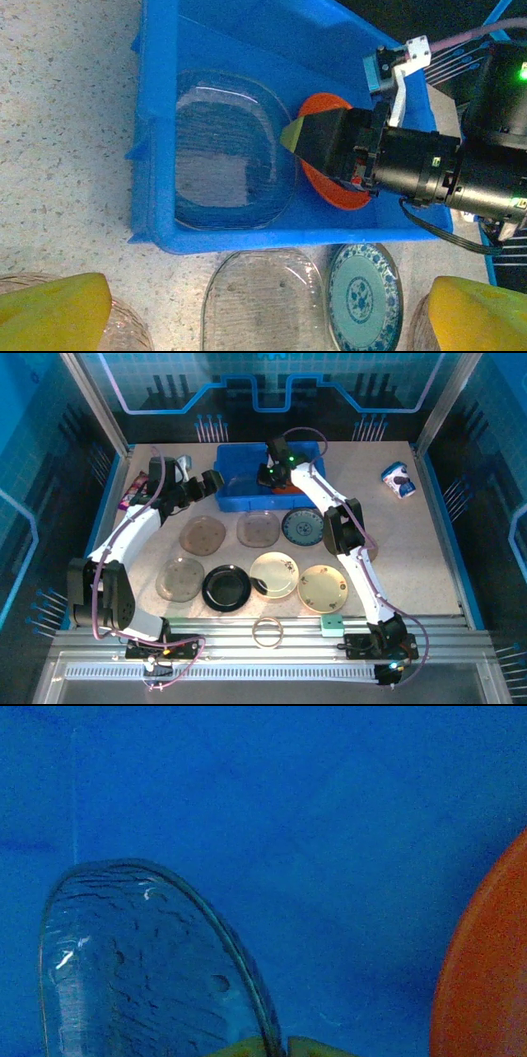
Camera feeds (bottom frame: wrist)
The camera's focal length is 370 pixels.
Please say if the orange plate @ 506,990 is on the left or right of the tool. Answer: right
